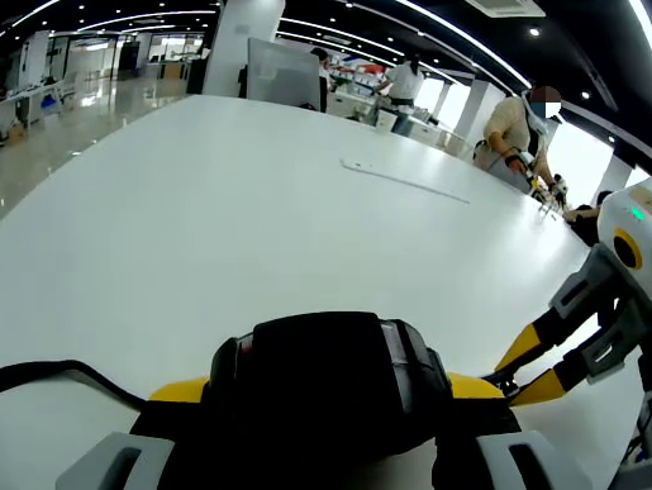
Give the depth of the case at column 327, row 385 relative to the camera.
around 2.5 inches
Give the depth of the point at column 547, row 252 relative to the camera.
around 19.8 inches
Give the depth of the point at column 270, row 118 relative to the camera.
around 26.3 inches
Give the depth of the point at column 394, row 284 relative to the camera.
around 9.3 inches
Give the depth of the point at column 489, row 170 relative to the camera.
around 45.8 inches
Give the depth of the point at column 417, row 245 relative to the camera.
around 12.2 inches
